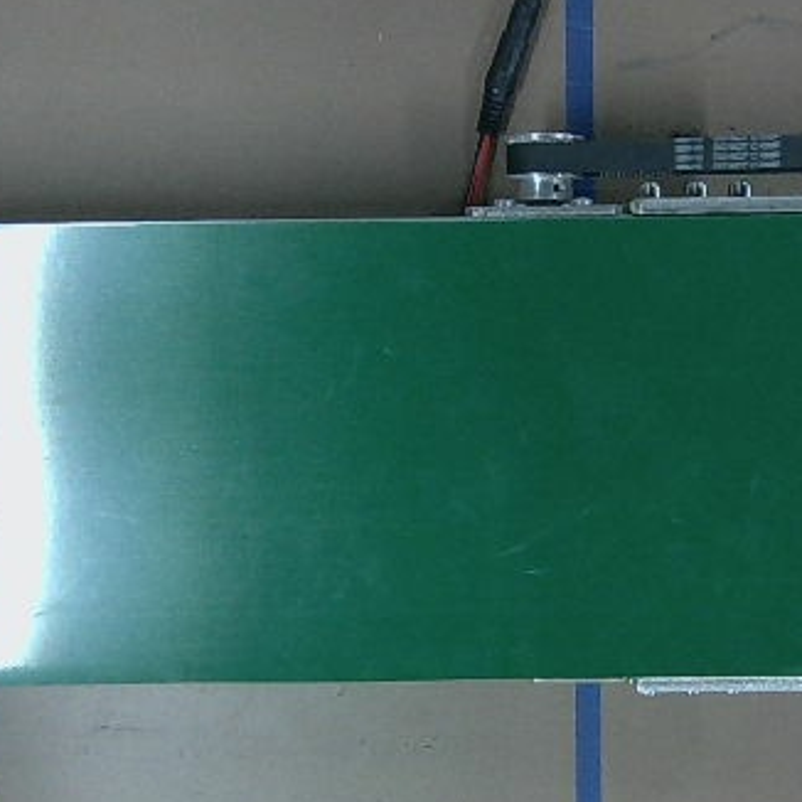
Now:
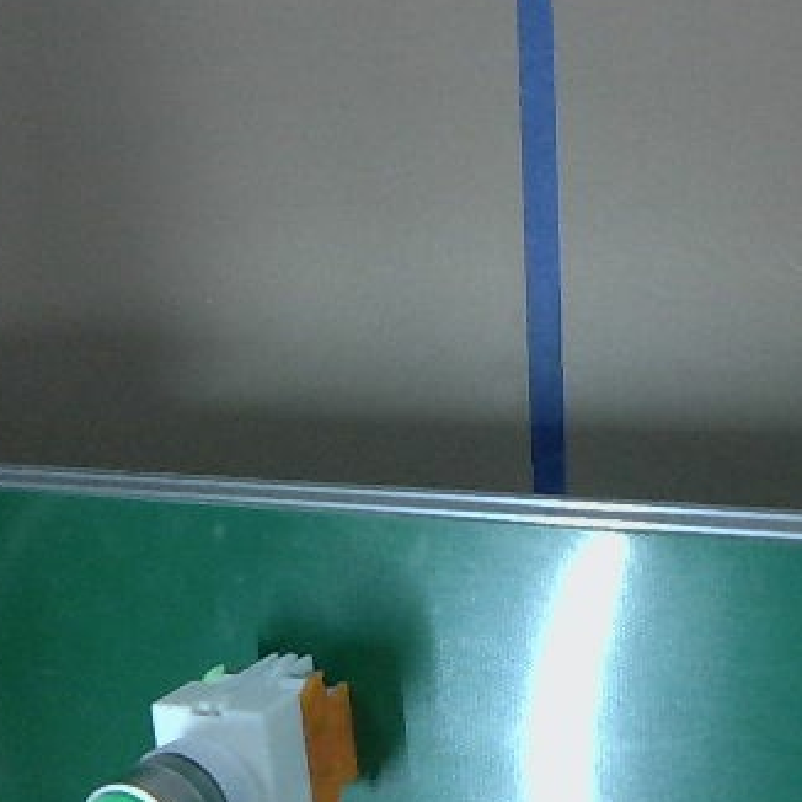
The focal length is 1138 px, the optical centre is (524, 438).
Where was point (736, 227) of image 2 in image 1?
[55, 62]
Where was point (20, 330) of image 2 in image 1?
out of view
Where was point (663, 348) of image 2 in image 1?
[8, 148]
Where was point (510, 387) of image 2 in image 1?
out of view
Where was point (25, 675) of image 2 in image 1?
out of view
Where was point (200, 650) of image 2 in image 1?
out of view
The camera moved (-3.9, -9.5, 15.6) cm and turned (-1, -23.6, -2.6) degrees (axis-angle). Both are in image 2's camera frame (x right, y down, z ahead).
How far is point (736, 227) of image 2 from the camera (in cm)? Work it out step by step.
In image 1: (55, 62)
Lens distortion: small
Corrected for the turn = (55, 62) rotated by (1, 23.6, 2.6) degrees = (563, 59)
Disparity in x = 563 − 736 = -173 px
Pixels from centre = 563 − 524 = 39 px
Depth = (focal length × move right − pixels from centre × move ahead) ÷ disparity = (1138 × (-3.9) − 39 × 15.6) ÷ (-173) = (-4438.2 − 608.4) ÷ (-173) = -5046.6 ÷ (-173) = 29.2 cm
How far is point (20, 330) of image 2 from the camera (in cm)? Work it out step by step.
In image 1: out of view, so can't triangulate
Depth ≈ 38.7 cm
